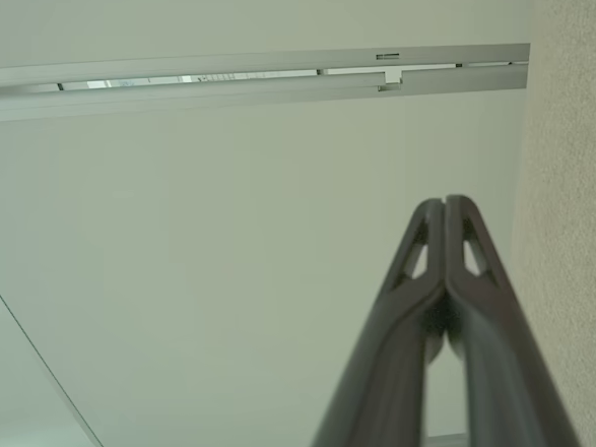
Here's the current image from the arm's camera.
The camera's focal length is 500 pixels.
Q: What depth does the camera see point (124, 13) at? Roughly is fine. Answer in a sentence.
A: Point (124, 13) appears at a camera distance of 79 centimeters.
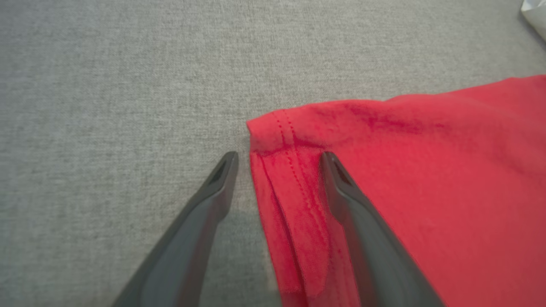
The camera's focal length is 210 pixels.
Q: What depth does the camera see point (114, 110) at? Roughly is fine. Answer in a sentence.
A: Point (114, 110) appears at a camera distance of 10 centimeters.
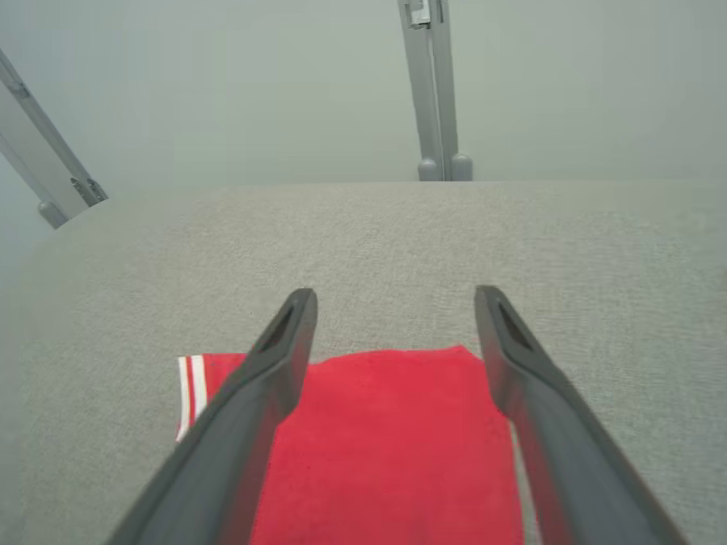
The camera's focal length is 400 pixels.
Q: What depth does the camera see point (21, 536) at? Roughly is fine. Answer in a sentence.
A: Point (21, 536) appears at a camera distance of 27 centimeters.
